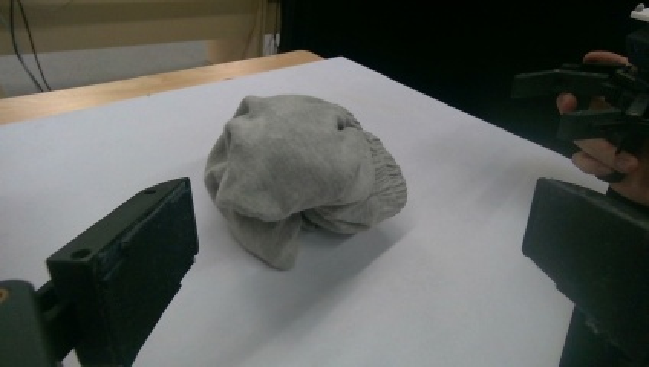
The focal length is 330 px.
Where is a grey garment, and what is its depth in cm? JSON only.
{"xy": [303, 172], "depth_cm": 17.9}
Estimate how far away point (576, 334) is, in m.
0.253
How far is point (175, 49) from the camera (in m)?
2.176
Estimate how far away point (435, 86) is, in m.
1.050
